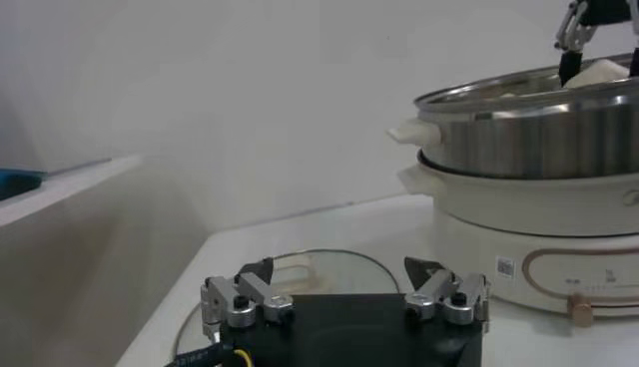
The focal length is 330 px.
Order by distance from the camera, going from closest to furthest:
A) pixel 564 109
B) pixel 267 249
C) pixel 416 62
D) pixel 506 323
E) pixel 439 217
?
pixel 564 109, pixel 506 323, pixel 439 217, pixel 267 249, pixel 416 62

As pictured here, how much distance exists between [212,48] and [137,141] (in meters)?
0.249

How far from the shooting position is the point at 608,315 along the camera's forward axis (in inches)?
11.76

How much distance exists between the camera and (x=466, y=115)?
30.2 cm

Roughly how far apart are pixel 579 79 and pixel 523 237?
23.0cm

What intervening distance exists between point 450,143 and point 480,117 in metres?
0.045

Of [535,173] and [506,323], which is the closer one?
[535,173]

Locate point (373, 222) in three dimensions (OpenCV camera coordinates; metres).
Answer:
(0.095, 0.068, 0.612)

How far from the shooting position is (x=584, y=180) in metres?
0.256

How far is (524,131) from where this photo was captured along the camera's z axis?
269mm

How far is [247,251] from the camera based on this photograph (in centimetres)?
60.6

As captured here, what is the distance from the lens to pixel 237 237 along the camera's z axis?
67.9 centimetres

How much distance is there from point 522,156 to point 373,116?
420 millimetres

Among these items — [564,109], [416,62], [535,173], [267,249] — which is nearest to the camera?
[564,109]

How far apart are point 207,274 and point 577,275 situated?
0.503 m

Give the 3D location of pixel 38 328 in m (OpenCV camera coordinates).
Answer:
(-0.703, 0.351, 0.803)

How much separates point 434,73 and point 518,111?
0.423 m

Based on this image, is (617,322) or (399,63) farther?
(399,63)

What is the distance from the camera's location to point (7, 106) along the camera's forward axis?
65.6 centimetres

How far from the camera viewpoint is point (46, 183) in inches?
18.51

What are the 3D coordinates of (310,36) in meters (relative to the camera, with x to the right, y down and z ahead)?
(-0.024, -0.289, 0.629)

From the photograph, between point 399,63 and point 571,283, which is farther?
point 399,63

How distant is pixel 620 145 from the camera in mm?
243
